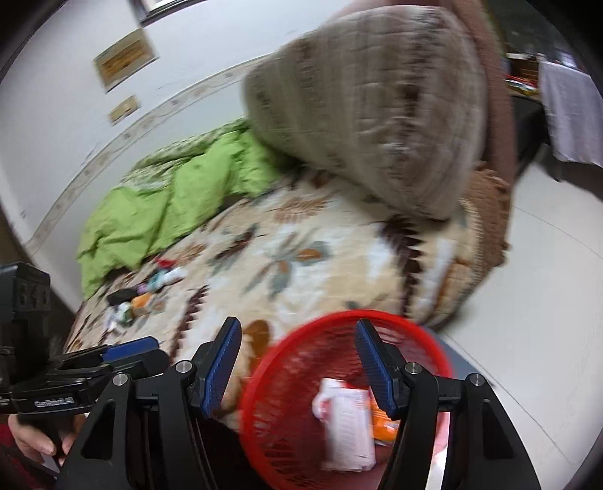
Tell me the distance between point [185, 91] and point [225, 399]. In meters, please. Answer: 1.250 m
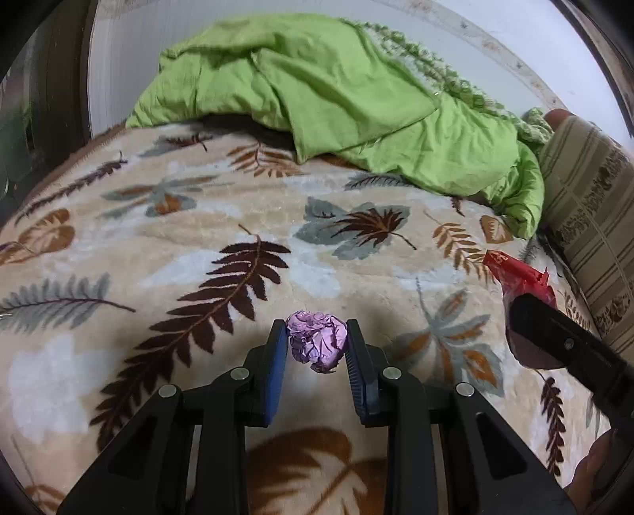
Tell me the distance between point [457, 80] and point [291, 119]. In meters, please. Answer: 0.535 m
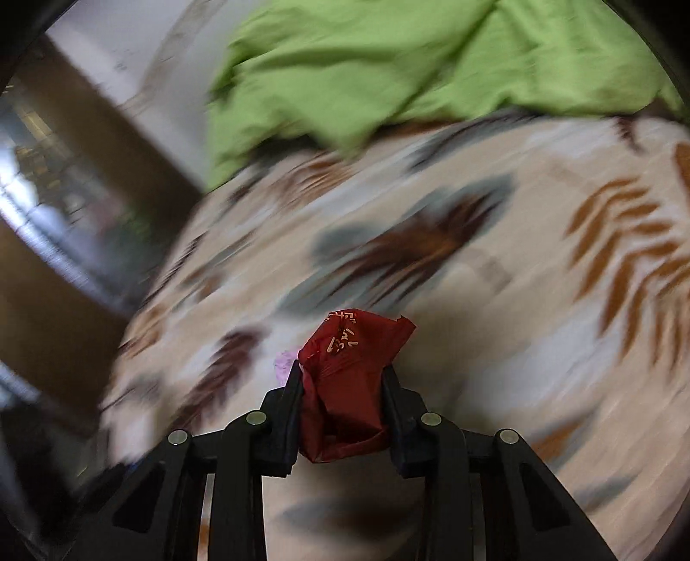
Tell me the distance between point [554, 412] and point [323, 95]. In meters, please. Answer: 0.338 m
